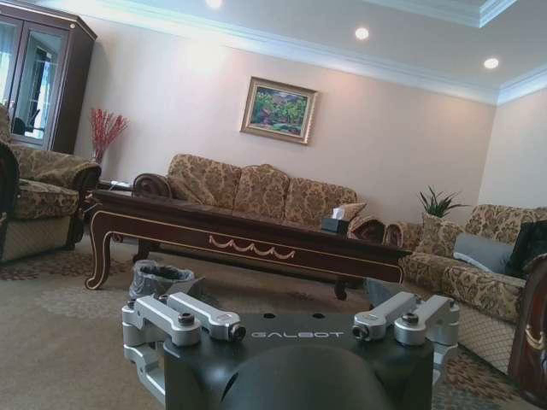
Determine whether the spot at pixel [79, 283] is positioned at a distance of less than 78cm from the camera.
No.

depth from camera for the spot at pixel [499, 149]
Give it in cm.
385.7cm.

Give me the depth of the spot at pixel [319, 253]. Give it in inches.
70.4in.

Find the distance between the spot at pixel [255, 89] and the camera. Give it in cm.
384.2cm.

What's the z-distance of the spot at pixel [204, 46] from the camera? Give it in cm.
378.9cm.

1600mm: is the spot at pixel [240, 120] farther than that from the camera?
Yes.

